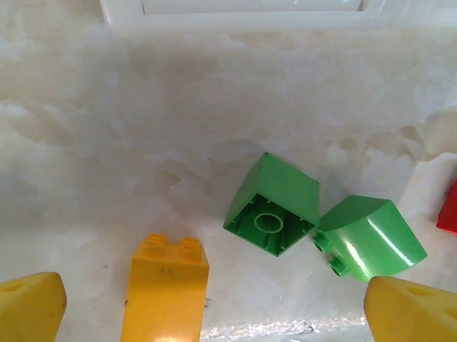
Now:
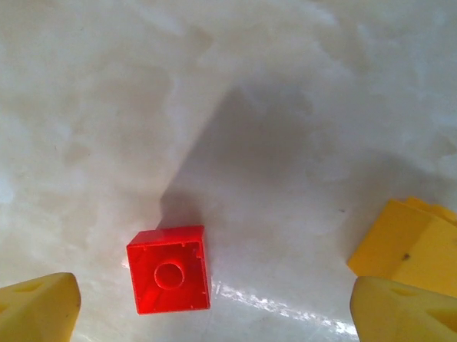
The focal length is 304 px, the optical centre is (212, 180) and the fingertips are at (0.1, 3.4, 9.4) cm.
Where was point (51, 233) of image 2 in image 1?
out of view
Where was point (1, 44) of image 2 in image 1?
out of view
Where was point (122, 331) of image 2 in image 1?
out of view
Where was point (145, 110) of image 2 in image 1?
out of view
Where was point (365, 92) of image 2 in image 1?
[77, 159]
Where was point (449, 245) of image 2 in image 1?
[157, 278]
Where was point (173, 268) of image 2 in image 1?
out of view
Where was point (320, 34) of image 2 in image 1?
[16, 125]
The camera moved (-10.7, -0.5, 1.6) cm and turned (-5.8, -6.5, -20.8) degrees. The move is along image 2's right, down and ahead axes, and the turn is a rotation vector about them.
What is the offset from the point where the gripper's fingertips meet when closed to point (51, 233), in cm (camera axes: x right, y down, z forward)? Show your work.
Same point in image 1: out of view, so can't triangulate
Depth by eye ≈ 15.0 cm
Right of the camera ≈ -8.1 cm
Down from the camera ≈ 2.7 cm
From the fingertips = (right, down, depth) − fingertips = (-8.1, 2.7, 15.0) − (0.1, 3.4, 9.4) = (-8.2, -0.7, 5.6) cm
Between the fingers? no
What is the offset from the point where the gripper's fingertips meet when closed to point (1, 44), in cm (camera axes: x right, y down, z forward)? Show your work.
Same point in image 1: out of view, so can't triangulate
Depth by eye ≈ 13.8 cm
Right of the camera ≈ -9.7 cm
Down from the camera ≈ -6.3 cm
From the fingertips = (right, down, depth) − fingertips = (-9.7, -6.3, 13.8) − (0.1, 3.4, 9.4) = (-9.8, -9.7, 4.4) cm
Between the fingers? no
